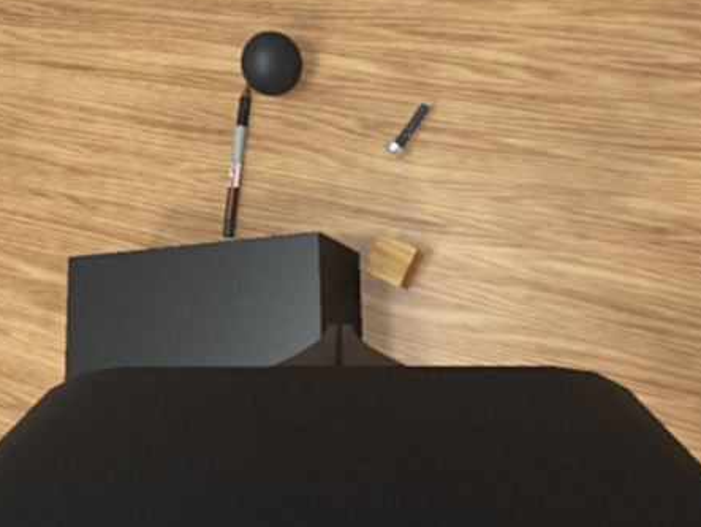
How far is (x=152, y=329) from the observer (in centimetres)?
34.1

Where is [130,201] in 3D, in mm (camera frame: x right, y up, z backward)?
(-172, 48, -453)

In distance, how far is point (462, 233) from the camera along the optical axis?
1.215ft

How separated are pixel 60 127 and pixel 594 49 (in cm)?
41.0

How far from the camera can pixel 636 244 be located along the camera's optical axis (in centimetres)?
33.9

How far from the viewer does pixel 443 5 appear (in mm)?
396

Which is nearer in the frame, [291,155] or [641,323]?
[641,323]

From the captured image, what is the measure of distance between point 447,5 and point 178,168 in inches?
8.88

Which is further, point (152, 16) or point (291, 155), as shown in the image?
point (152, 16)

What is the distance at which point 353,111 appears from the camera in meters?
0.405

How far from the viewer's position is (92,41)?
1.598 feet

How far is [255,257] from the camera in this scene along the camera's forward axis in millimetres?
327

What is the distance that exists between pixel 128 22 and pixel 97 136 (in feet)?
0.318

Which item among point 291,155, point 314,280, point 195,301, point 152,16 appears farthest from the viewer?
point 152,16

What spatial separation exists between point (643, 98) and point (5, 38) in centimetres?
51.9

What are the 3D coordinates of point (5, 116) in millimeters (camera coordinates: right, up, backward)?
(-300, 128, -506)

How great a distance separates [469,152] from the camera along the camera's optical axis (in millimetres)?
376
